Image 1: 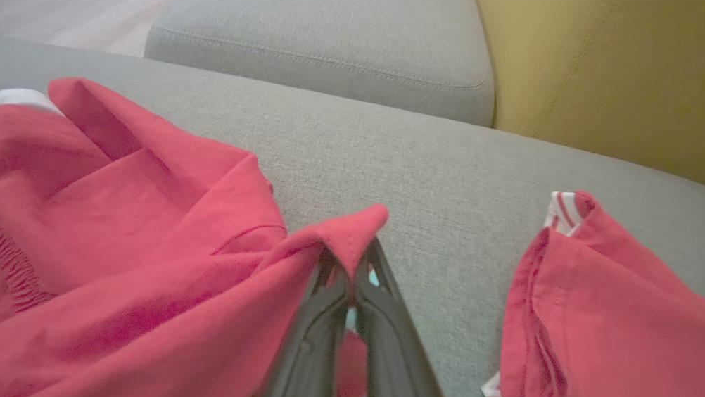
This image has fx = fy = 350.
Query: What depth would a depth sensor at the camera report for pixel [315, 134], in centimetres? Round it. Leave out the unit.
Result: 30
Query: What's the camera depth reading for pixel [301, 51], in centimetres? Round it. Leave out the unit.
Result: 51
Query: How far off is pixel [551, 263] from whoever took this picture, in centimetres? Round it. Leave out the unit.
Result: 18
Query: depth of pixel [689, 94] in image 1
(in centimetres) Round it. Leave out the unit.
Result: 39
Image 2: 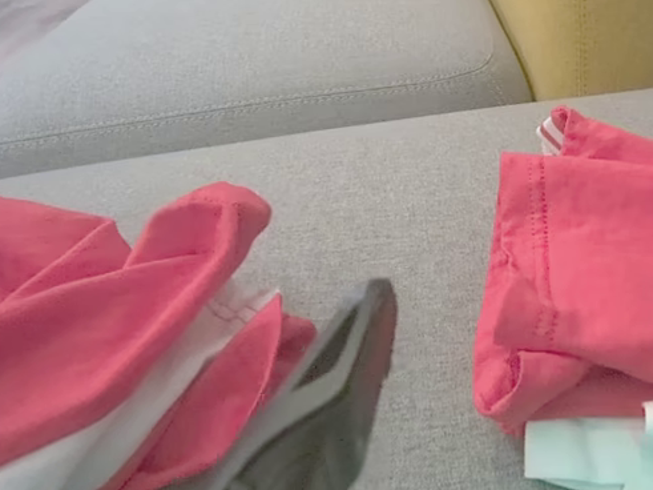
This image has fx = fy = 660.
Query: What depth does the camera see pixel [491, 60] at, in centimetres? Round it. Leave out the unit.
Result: 62
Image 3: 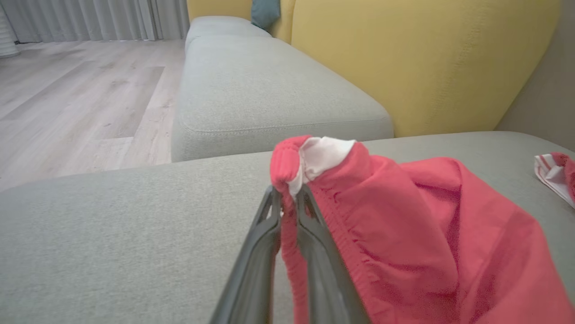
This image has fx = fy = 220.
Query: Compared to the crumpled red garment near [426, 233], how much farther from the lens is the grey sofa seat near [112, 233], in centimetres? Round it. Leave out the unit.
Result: 9
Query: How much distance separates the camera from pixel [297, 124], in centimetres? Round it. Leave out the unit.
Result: 49
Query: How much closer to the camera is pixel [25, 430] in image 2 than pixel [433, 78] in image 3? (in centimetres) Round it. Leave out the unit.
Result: 32
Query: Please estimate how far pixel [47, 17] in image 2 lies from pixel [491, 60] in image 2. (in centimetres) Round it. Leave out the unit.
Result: 230
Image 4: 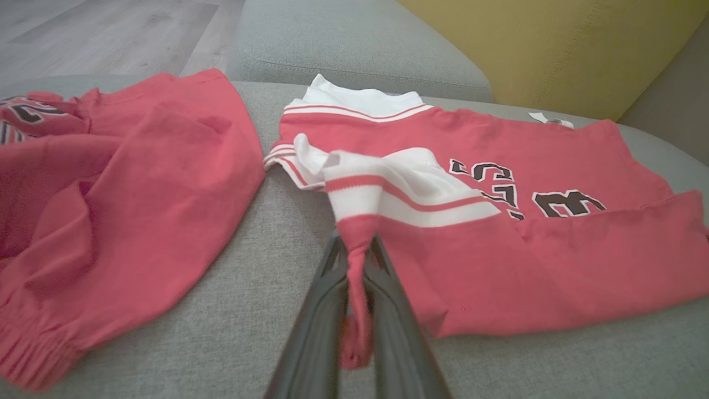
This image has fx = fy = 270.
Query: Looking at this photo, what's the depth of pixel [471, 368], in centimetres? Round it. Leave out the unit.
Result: 13
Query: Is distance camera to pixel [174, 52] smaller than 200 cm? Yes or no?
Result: Yes
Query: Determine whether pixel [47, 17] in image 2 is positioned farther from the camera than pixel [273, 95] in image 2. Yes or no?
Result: Yes
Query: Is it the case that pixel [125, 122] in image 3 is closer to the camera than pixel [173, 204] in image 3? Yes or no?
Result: No
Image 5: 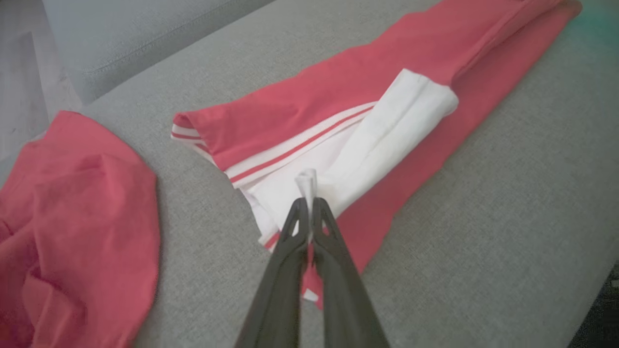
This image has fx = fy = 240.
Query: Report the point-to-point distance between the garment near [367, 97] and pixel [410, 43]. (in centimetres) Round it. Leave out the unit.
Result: 8
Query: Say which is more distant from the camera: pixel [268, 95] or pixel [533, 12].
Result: pixel [533, 12]
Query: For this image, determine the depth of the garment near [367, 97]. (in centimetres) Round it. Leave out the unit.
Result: 18
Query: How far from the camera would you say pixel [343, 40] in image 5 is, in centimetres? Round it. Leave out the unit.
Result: 25
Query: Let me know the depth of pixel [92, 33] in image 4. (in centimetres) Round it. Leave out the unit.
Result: 116
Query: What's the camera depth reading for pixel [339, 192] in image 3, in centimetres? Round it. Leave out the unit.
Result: 11
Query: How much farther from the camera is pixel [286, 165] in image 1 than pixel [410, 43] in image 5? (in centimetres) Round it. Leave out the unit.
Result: 6
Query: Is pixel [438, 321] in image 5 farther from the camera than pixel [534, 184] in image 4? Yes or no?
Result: No
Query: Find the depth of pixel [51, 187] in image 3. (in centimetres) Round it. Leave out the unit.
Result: 26
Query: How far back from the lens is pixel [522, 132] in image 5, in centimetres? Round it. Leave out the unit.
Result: 19
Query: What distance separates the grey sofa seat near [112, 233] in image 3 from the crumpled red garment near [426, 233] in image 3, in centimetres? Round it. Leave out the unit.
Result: 26
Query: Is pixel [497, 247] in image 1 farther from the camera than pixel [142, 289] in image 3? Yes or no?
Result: Yes
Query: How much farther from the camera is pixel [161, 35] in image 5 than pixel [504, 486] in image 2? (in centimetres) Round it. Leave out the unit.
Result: 22
